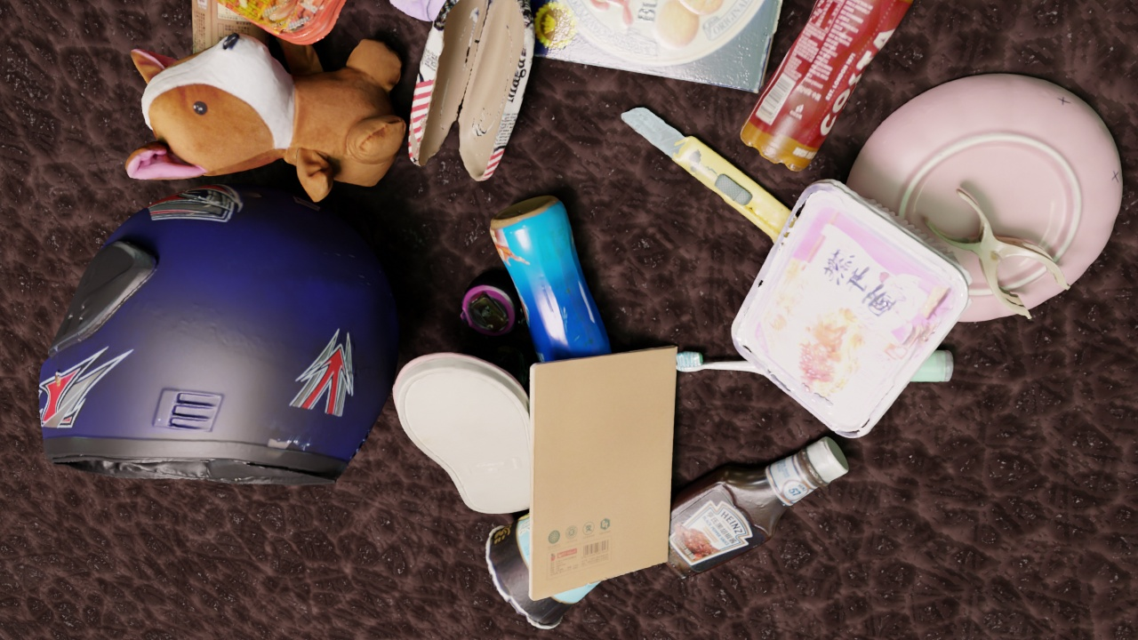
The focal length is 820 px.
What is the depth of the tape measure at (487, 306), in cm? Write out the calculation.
Endpoints: (491, 268), (490, 336)
Real size ≈ 6.1 cm
Apparent size = sqrt((491 - 490)^2 + (336 - 268)^2) = 68 px
Depth = focal length * real size / apparent size = 820 * 6.1 / 68 = 73.6 cm
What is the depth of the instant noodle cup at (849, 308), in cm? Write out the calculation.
Endpoints: (901, 223), (782, 391)
Real size ≈ 15.5 cm
Apparent size = sqrt((901 - 782)^2 + (391 - 223)^2) = 206 px
Depth = focal length * real size / apparent size = 820 * 15.5 / 206 = 61.7 cm
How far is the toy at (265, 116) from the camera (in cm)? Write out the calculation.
Endpoints: (143, 111), (405, 122)
Real size ≈ 19.9 cm
Apparent size = sqrt((405 - 143)^2 + (122 - 111)^2) = 262 px
Depth = focal length * real size / apparent size = 820 * 19.9 / 262 = 62.3 cm
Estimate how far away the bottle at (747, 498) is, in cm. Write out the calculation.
Endpoints: (669, 542), (845, 457)
Real size ≈ 18.1 cm
Apparent size = sqrt((845 - 669)^2 + (542 - 457)^2) = 195 px
Depth = focal length * real size / apparent size = 820 * 18.1 / 195 = 76.1 cm
